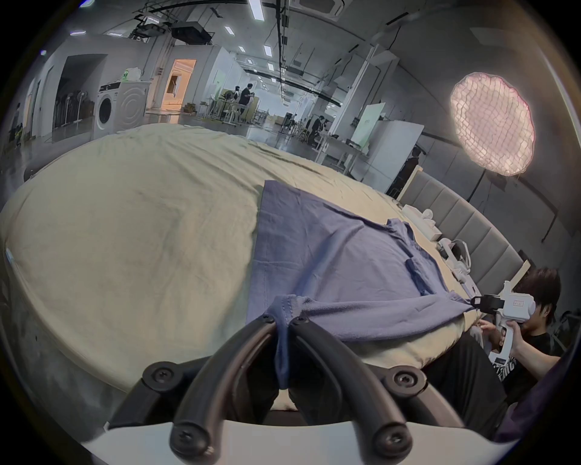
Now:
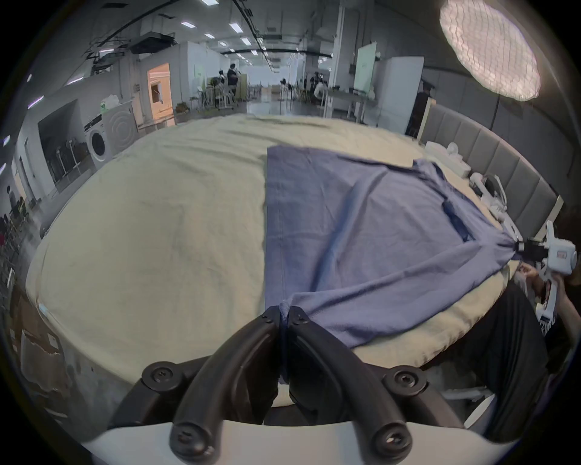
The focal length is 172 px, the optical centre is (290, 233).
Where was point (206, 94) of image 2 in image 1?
[216, 104]
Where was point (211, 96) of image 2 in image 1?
[220, 108]
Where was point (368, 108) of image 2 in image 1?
[359, 162]
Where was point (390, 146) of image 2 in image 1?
[371, 203]
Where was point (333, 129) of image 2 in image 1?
[323, 176]
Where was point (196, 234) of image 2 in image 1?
[189, 242]
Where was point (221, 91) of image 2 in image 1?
[230, 106]
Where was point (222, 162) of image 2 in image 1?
[221, 180]
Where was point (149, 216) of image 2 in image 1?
[144, 208]
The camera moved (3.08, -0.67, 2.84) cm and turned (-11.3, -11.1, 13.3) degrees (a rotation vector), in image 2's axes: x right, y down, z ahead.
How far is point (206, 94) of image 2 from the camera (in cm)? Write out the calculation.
Same point in image 1: (216, 104)
Lens distortion: too large to triangulate
Depth ≈ 418.4 cm
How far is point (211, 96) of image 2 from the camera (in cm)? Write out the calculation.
Same point in image 1: (220, 108)
Lens distortion: too large to triangulate
Depth ≈ 423.8 cm
